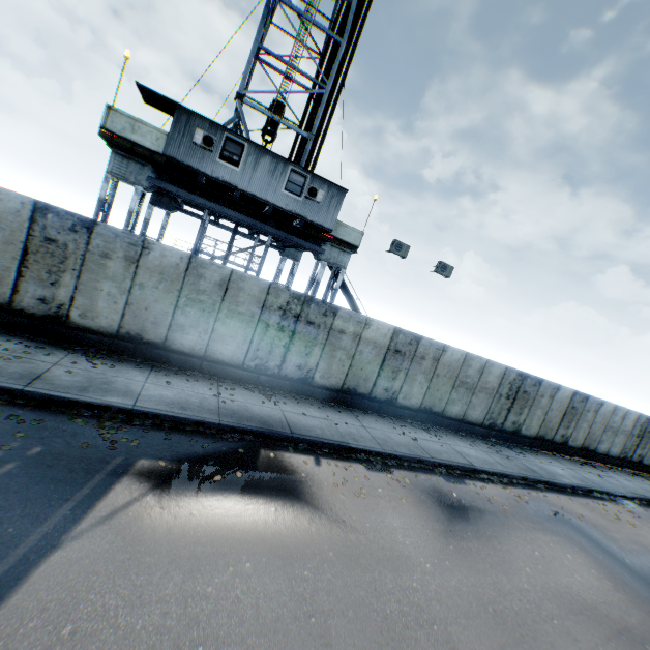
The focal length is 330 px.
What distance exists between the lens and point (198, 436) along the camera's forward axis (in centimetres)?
735

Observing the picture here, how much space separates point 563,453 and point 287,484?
56.1 ft

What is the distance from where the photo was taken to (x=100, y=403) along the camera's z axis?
22.7 ft

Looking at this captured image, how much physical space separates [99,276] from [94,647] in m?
8.25

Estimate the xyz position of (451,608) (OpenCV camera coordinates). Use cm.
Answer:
(200, 447, 518)

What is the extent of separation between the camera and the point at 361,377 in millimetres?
12291

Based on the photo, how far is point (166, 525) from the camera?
15.8 ft

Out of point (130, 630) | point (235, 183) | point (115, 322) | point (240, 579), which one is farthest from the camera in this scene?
point (235, 183)

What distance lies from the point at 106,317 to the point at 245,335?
12.6 ft

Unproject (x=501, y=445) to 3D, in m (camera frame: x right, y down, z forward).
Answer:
(7.93, 5.42, 14.79)

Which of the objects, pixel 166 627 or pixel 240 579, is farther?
pixel 240 579

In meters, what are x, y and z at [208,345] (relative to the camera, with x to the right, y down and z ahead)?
(-3.61, 0.63, 10.29)

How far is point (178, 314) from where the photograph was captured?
9.83 meters

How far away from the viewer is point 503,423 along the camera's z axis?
15252 millimetres

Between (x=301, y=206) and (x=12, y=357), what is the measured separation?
10.4 metres

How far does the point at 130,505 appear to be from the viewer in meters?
4.94

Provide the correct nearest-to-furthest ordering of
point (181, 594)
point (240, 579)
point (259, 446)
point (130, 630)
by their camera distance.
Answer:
point (130, 630) < point (181, 594) < point (240, 579) < point (259, 446)

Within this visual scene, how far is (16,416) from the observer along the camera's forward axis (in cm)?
592

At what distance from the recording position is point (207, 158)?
40.4 ft

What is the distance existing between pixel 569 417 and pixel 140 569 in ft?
63.8

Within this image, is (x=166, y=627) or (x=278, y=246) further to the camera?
(x=278, y=246)

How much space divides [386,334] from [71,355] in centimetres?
952

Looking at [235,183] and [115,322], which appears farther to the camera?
[235,183]
